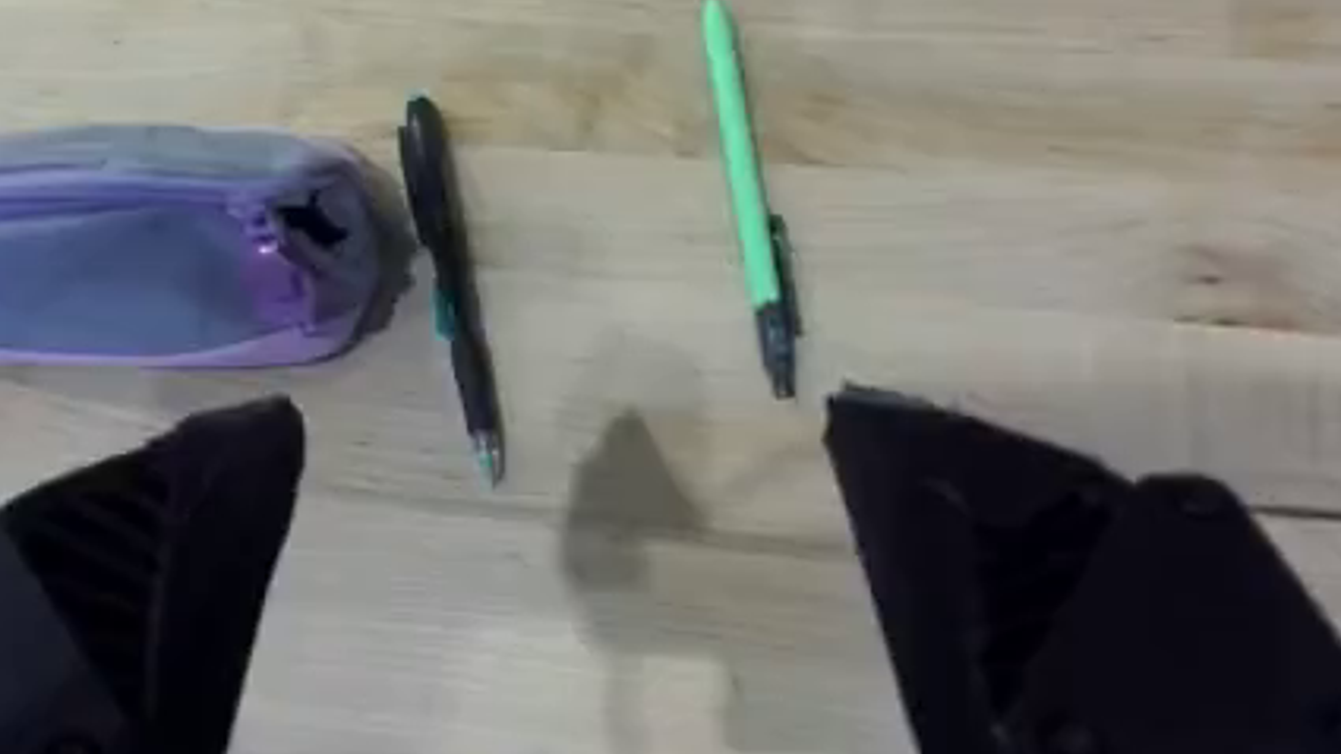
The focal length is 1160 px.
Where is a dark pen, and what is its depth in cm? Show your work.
Location: (449, 272)
Edge pixels: (414, 96), (496, 485)
Span in pixels = √((496 - 414)² + (485 - 96)²) = 398 px
True span ≈ 14.7 cm
Depth = focal length × true span / span in pixels = 1160 × 14.7 / 398 = 42.8 cm
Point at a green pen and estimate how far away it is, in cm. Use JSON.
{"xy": [743, 181], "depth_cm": 40.4}
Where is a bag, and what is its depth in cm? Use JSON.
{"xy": [55, 247], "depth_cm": 36.4}
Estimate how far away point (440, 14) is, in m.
0.441
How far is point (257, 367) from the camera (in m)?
0.433
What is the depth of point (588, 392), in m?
0.413
